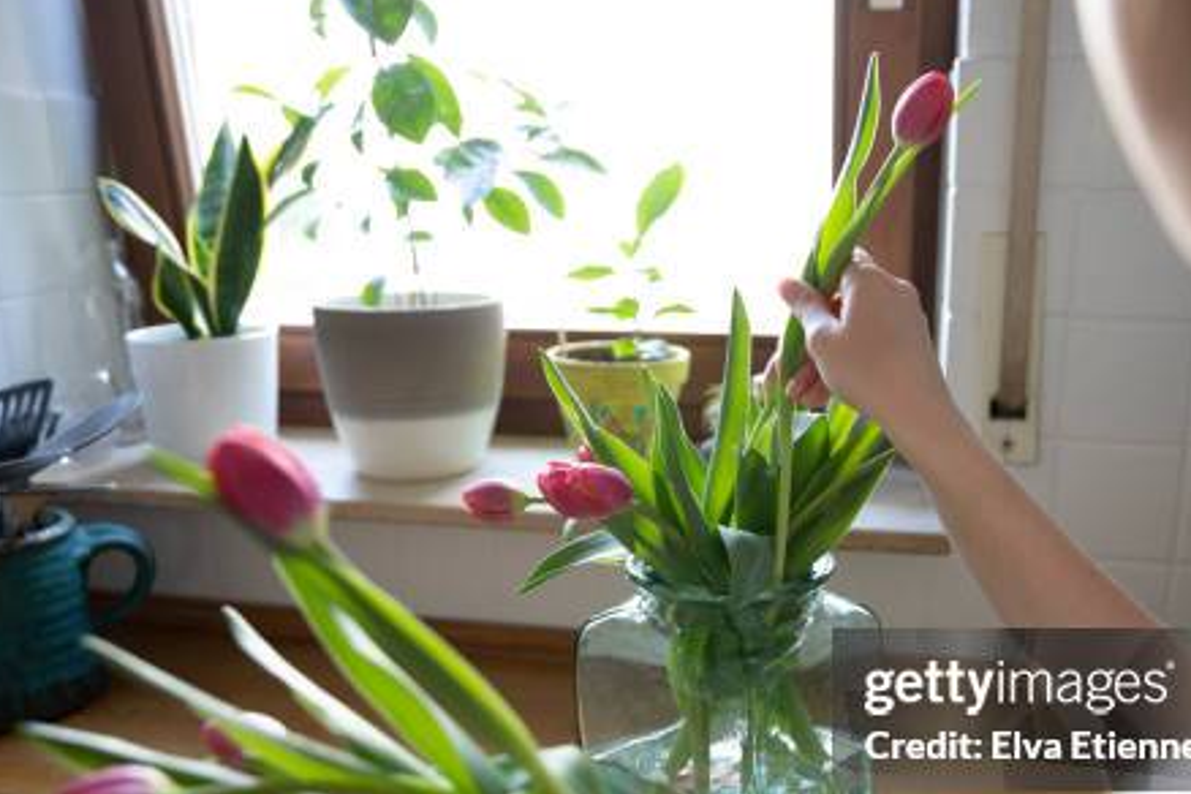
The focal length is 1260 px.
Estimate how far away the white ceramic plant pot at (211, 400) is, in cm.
107.5
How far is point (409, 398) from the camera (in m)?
1.037
